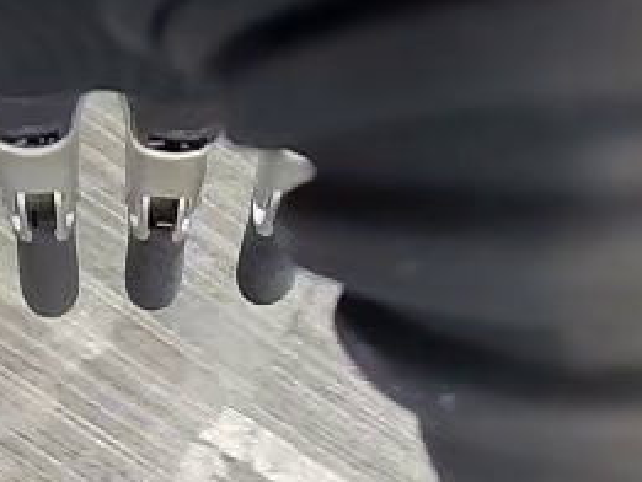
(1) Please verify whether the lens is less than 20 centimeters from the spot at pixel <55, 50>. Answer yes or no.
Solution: Yes.
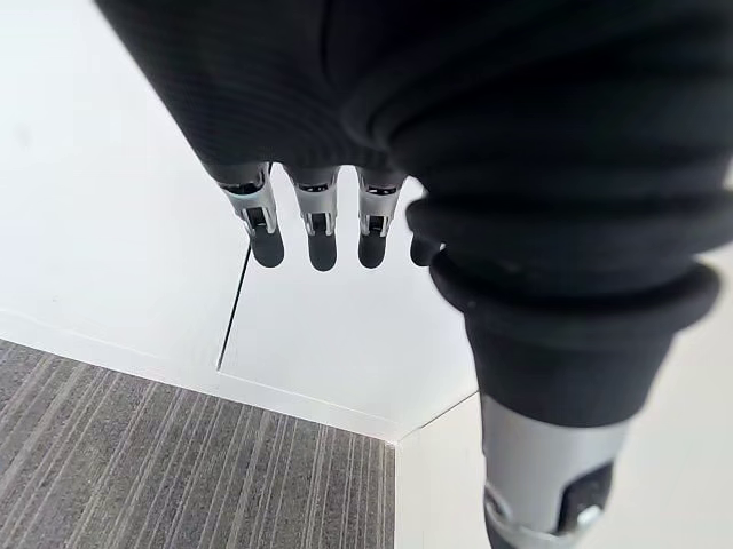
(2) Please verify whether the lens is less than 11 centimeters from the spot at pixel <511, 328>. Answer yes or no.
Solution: Yes.
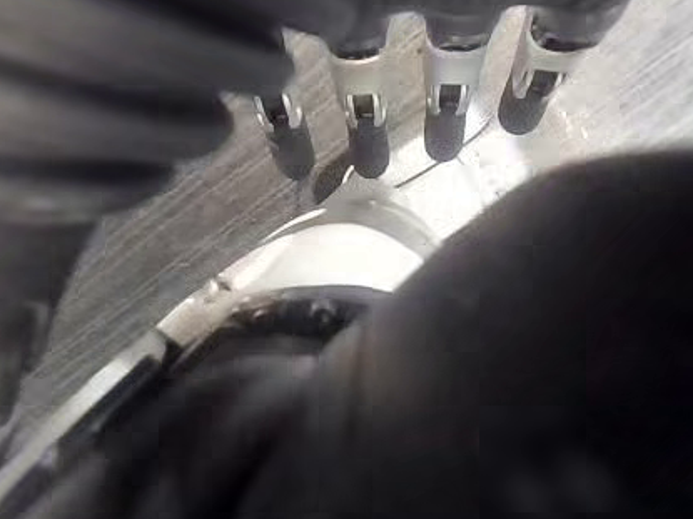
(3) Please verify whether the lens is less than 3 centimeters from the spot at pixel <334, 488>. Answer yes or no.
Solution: No.
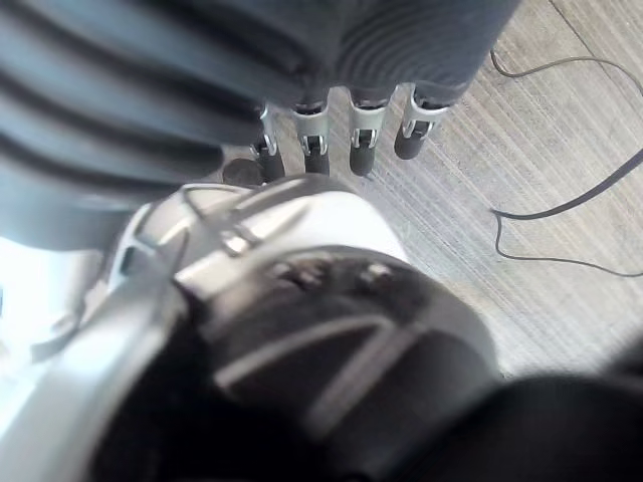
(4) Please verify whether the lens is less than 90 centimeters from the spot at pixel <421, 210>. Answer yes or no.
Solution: Yes.
